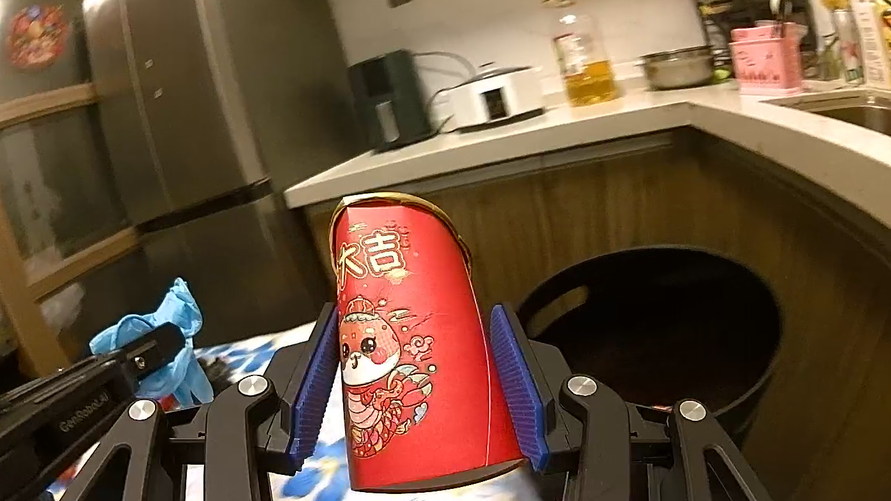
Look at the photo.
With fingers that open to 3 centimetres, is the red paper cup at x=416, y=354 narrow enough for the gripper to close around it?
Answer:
No
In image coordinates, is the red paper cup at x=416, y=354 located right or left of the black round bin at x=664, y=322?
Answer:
Left
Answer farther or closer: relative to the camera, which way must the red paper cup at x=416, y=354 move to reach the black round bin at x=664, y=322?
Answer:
Farther
